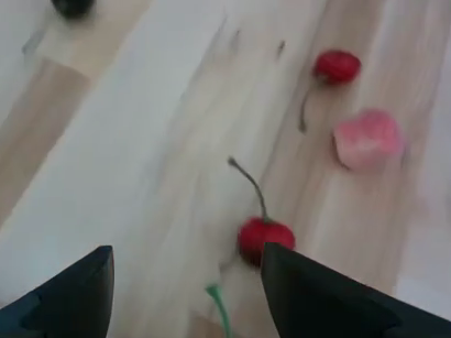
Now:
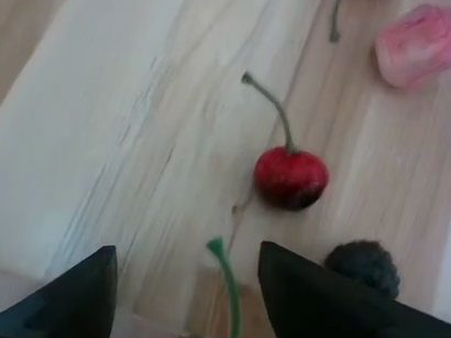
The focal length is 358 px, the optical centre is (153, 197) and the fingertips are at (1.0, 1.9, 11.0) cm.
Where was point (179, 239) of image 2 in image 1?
[176, 291]
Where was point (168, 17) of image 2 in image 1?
[171, 106]
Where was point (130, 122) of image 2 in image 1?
[138, 192]
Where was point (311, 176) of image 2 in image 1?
[282, 241]
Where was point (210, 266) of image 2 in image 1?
[201, 314]
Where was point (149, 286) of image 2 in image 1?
[149, 329]
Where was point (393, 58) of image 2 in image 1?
[347, 148]
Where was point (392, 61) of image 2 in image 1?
[346, 150]
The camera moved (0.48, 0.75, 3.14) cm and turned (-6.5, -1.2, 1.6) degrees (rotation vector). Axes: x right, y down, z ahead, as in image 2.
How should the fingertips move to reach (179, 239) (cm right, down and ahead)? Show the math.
In image 1: (176, 291)
Lens distortion: small
With the camera's turn undone = (176, 291) rotated by (6.5, 1.2, -1.6) degrees = (185, 248)
Parallax in y = 248 - 239 = 9 px, too small to triangulate
Estimated depth ≈ 12.6 cm
Right of the camera = (x - centre x) · depth / focal length = (179 - 153) · 12.6 / 358 = 0.9 cm
Down from the camera = (y - centre y) · depth / focal length = (239 - 197) · 12.6 / 358 = 1.5 cm
From the fingertips = (right, down, depth) - fingertips = (0.9, 1.5, 12.6) - (1.0, 1.9, 11.0) = (-0.1, -0.4, 1.6) cm
Would closing now pinch that exact spot? no
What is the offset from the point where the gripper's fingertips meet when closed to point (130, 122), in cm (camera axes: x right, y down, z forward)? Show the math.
In image 1: (138, 192)
Lens distortion: small
With the camera's turn undone = (138, 192) rotated by (6.5, 1.2, -1.6) degrees = (145, 151)
Parallax in y = 151 - 122 = 29 px
Pixels from centre = 151 - 197 = -46 px
Depth = (focal length · move down - pixels from centre · move ahead) / parallax = (358 · 0.75 - (-46) · 3.14) / 29 = (268.5 - (-144.44)) / 29 = 412.94 / 29 = 14.2 cm
Right of the camera = (x - centre x) · depth / focal length = (130 - 153) · 14.2 / 358 = -0.9 cm
Down from the camera = (y - centre y) · depth / focal length = (122 - 197) · 14.2 / 358 = -3.0 cm
From the fingertips = (right, down, depth) - fingertips = (-0.9, -3.0, 14.2) - (1.0, 1.9, 11.0) = (-1.9, -4.9, 3.2) cm
Would closing now pinch that exact spot? no
